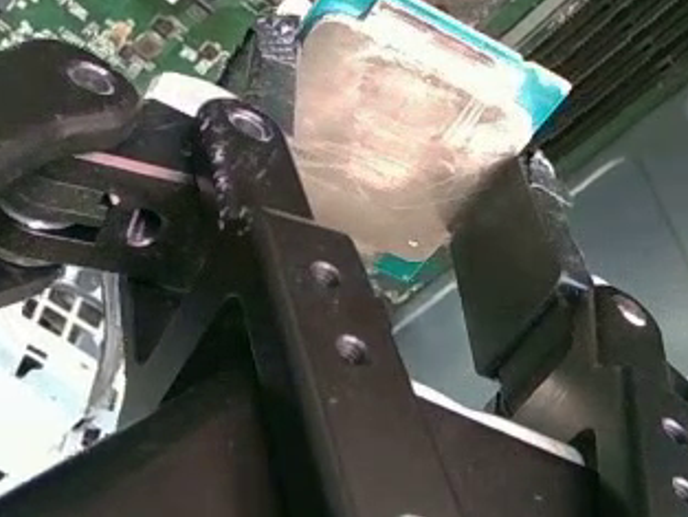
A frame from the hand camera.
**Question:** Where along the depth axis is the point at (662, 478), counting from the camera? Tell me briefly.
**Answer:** Estimated at 3.4 inches.

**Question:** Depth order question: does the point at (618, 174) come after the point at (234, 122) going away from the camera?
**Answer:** yes

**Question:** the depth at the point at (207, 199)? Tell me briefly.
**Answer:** 4.1 inches or so.

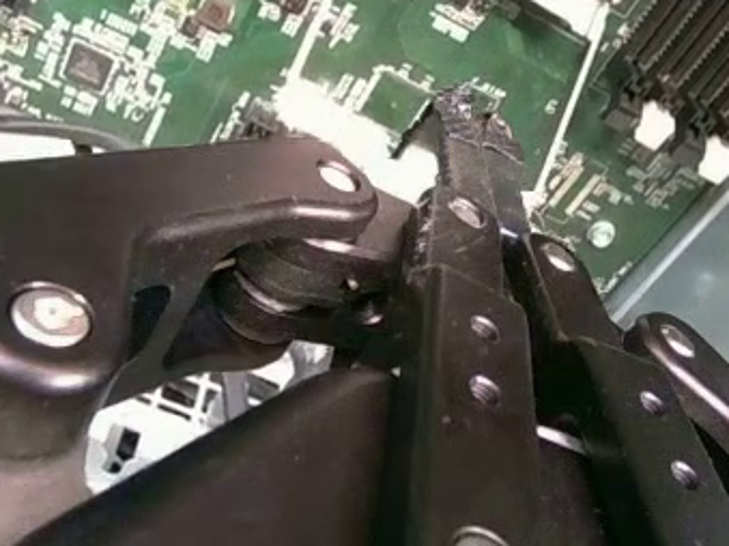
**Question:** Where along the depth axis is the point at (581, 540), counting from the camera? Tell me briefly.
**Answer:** Estimated at 3.1 inches.

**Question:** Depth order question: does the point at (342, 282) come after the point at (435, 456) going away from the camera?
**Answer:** yes

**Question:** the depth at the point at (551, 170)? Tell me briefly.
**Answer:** 9.2 inches or so.

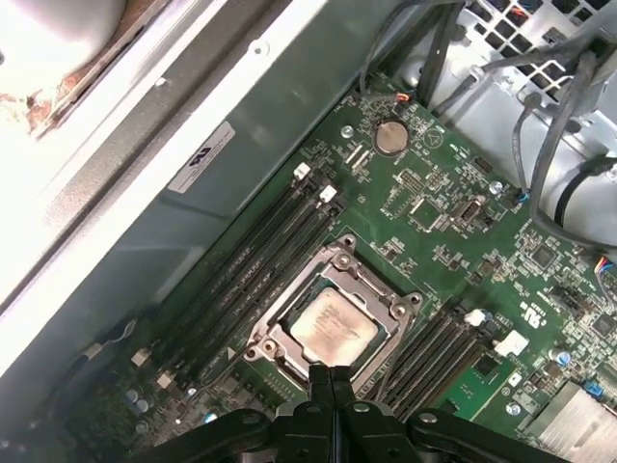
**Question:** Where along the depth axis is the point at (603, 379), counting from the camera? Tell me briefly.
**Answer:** Estimated at 9.5 inches.

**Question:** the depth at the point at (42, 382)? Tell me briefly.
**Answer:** 6.8 inches or so.

